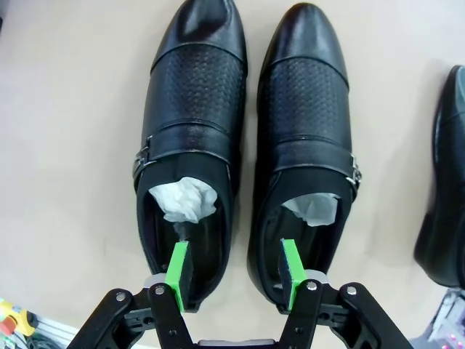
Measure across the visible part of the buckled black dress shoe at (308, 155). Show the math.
Physical size ≈ 7.5 cm
Edge pixels: (257, 152), (354, 158)
Size in pixels = √((354 - 257)² + (158 - 152)²) = 97 px
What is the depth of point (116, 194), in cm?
26.0
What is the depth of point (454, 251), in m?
0.21
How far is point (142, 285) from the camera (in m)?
0.28
